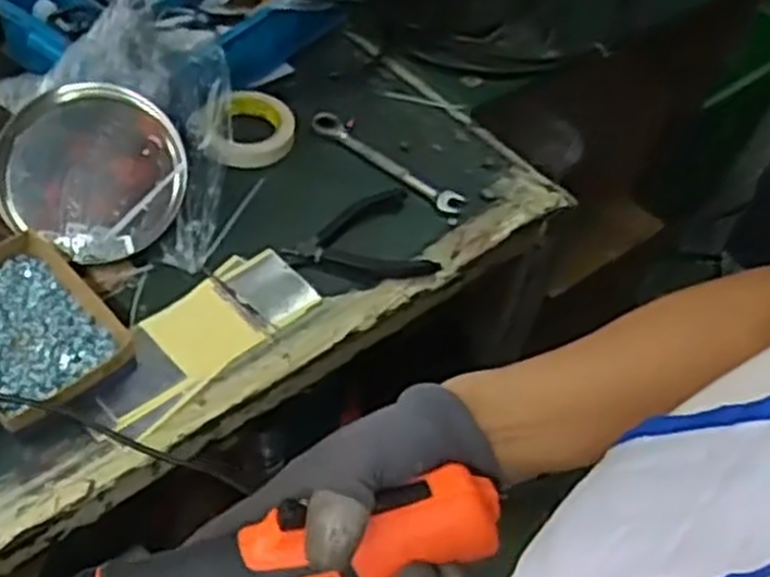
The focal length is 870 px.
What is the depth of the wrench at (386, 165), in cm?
99.5
